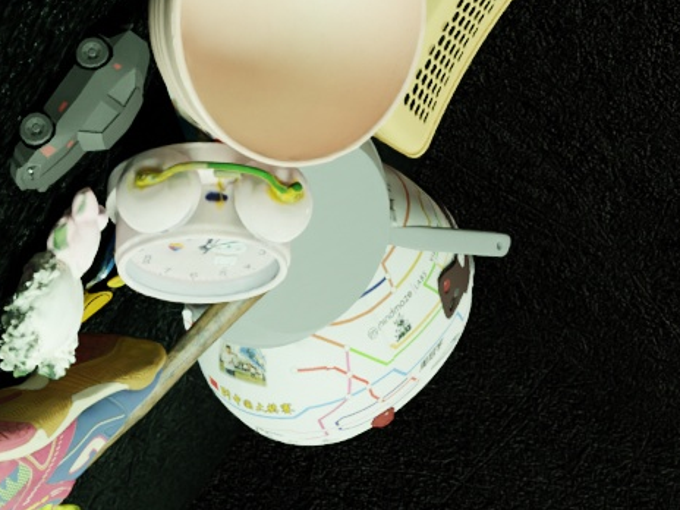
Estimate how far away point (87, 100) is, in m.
0.616
